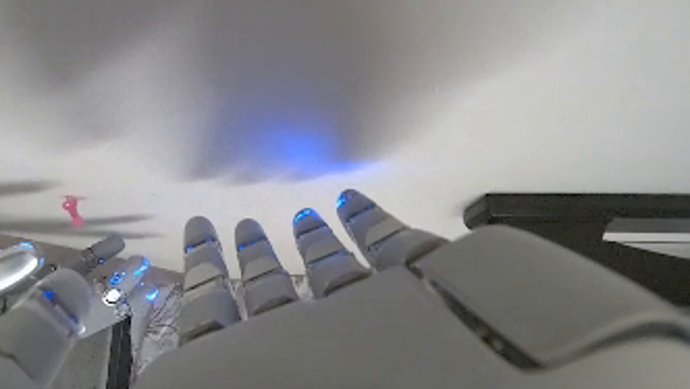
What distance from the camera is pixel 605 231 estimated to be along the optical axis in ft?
0.916

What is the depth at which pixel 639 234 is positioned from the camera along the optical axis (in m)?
0.288

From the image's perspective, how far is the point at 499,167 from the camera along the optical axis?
236mm

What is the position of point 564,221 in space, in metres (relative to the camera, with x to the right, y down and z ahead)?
(0.112, 0.013, 0.270)

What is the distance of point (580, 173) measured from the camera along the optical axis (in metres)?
0.244

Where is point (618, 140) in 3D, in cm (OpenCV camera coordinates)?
(10.6, -2.0, 20.9)

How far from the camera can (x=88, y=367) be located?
92.6cm

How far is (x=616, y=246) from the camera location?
0.269 metres

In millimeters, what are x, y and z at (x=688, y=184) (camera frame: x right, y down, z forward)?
(163, -5, 261)

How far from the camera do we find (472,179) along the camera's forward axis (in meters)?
0.254

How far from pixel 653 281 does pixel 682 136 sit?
0.086 meters

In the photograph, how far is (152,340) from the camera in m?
0.867

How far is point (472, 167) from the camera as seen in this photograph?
0.236 m
